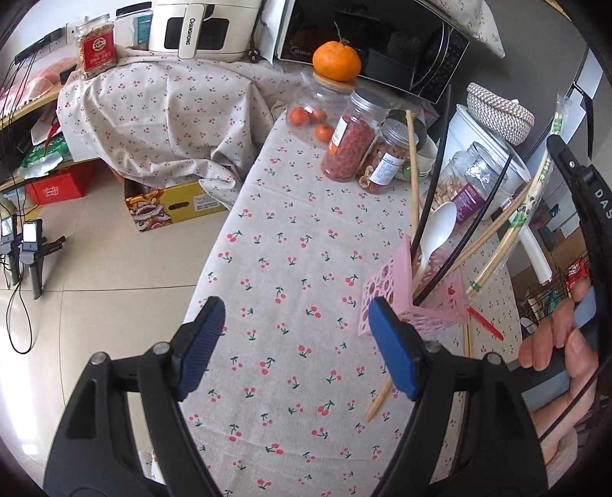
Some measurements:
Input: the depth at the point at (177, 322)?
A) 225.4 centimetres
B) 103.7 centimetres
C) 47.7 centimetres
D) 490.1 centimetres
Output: C
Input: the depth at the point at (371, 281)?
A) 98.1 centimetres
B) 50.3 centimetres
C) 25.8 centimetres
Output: C
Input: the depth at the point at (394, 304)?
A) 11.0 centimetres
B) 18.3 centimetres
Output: B
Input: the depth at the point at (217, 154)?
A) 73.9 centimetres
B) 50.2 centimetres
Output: B
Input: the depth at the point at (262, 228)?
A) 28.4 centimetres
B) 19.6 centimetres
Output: A
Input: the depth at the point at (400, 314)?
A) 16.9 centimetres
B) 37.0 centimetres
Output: A
